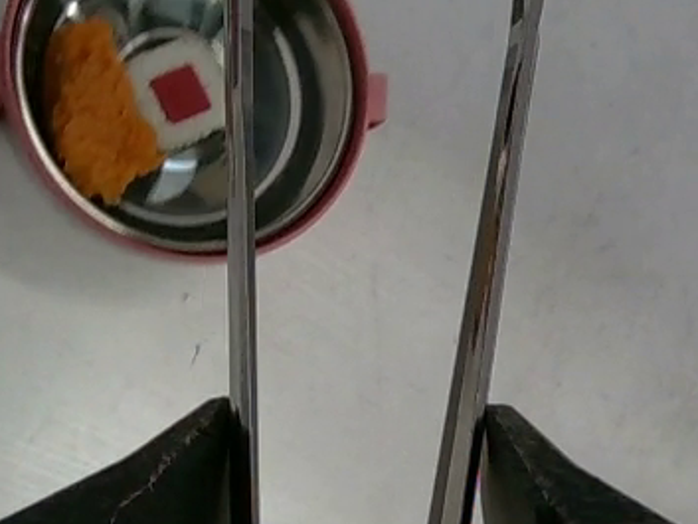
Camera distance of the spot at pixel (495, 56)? 43.9 centimetres.
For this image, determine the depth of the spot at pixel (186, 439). 11.8 centimetres.
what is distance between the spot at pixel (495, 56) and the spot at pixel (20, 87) 25.3 centimetres.
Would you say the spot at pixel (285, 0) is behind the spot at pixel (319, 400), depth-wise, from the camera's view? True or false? False.
